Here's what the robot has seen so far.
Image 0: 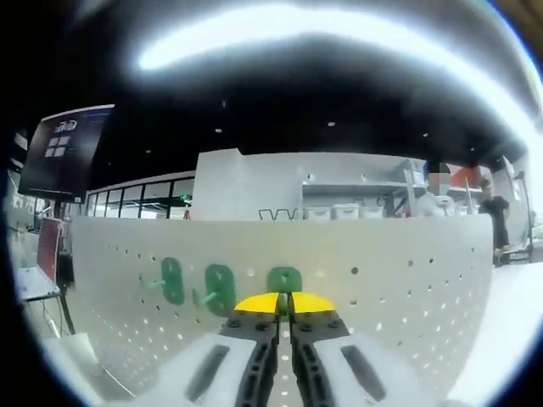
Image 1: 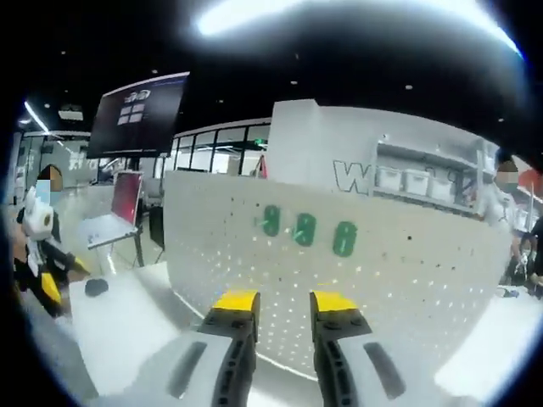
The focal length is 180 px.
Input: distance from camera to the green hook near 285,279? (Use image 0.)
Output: roughly 128 mm
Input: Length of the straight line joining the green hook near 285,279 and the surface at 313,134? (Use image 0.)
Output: roughly 2676 mm
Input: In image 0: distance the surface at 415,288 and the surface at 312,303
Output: roughly 126 mm
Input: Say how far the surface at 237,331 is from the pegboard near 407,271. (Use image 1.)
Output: roughly 205 mm
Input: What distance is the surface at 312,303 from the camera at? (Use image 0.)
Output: roughly 118 mm
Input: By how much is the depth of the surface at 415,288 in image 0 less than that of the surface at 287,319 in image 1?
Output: 111 mm
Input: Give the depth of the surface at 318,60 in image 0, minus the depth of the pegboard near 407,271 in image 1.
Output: 1180 mm
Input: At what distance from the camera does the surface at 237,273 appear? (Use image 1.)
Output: roughly 291 mm
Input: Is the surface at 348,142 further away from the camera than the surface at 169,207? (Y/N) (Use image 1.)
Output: Y
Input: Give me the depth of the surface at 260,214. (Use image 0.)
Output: roughly 2700 mm
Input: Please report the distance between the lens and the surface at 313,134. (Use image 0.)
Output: roughly 2496 mm
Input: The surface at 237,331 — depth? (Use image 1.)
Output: roughly 61 mm
